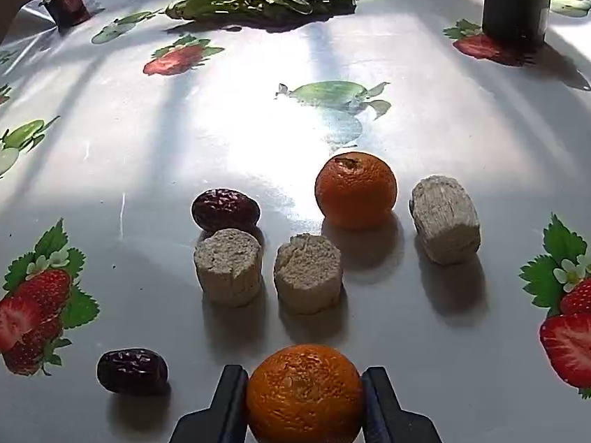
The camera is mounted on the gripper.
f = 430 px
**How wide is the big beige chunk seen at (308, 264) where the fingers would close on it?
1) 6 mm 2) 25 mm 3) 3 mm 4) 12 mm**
2

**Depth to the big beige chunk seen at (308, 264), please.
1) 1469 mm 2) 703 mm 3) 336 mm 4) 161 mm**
4

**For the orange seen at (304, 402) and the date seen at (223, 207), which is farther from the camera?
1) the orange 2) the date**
2

